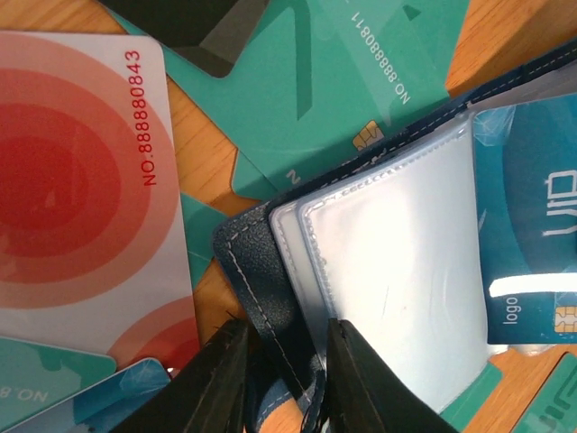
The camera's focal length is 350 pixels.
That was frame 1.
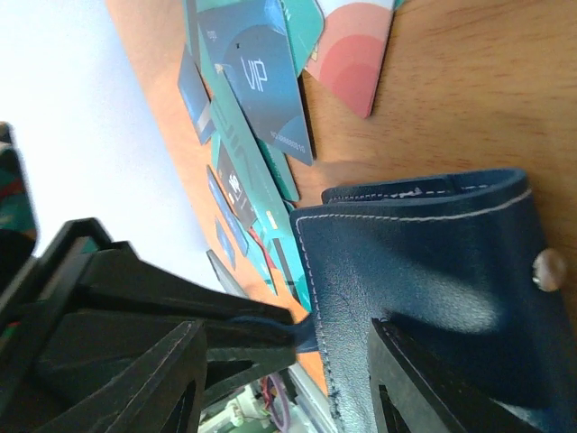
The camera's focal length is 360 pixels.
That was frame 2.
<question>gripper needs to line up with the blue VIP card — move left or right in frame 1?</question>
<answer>right</answer>
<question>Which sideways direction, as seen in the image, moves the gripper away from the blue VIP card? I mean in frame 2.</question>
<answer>right</answer>
